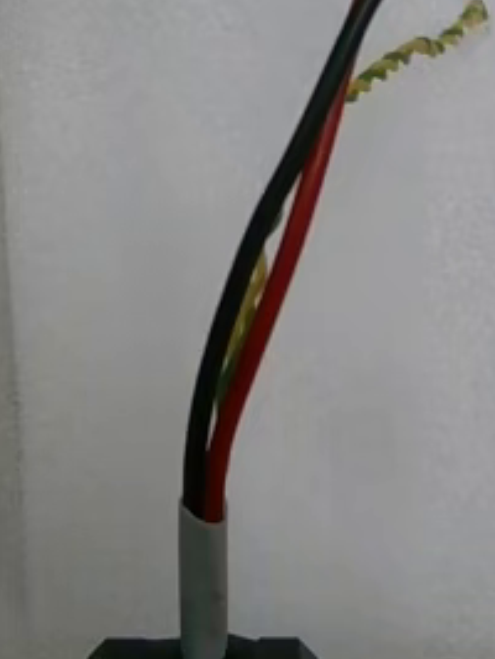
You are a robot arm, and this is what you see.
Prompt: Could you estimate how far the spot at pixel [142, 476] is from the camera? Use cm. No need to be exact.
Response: 20 cm.

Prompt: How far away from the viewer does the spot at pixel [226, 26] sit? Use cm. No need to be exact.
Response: 17 cm.

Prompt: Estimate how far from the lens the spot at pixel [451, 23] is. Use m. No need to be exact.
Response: 0.17 m.

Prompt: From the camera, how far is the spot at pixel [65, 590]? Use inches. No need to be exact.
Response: 8 in.

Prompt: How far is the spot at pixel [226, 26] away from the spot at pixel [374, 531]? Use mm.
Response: 103 mm.

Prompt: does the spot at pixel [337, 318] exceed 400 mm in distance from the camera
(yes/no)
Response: No.

